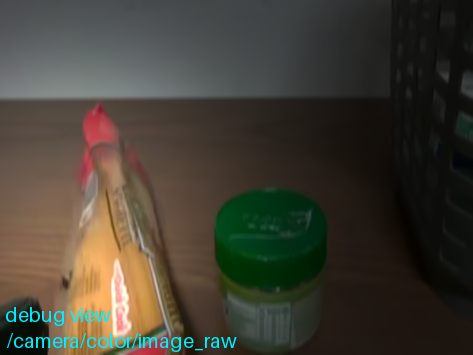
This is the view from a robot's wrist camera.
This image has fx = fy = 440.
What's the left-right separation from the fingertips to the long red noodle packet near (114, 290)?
8.6 centimeters left
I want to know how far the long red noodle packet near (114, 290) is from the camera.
26.5 centimeters
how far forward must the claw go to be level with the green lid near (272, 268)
11.7 centimeters
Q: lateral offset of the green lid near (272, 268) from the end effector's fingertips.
0.8 centimeters right
